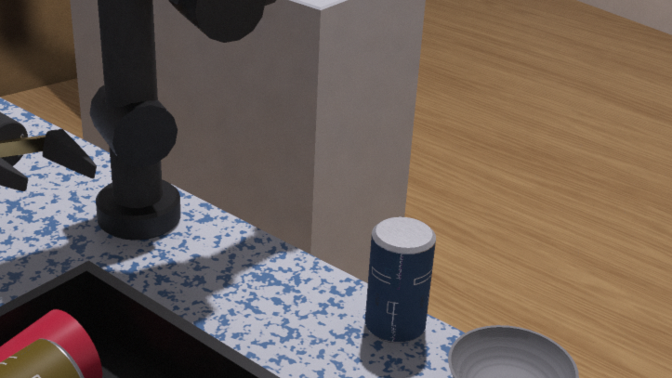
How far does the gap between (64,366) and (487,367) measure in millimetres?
431

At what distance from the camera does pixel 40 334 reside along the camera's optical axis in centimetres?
89.0

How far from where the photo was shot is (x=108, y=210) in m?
1.177

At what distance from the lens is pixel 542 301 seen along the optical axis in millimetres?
2598

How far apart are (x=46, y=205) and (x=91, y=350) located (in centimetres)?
39.6

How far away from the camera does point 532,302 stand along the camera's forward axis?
2.593 meters

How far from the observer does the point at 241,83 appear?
6.638ft

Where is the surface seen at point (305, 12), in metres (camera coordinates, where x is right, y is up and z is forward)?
(-0.058, 0.332, 1.836)

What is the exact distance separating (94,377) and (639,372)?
1.765m

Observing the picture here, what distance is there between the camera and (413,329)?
3.388ft

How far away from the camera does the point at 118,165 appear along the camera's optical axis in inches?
45.65

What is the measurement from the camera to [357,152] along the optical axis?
6.847 feet

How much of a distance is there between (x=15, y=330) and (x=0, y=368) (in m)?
0.159

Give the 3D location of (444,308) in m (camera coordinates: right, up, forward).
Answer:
(0.282, -0.311, 2.549)
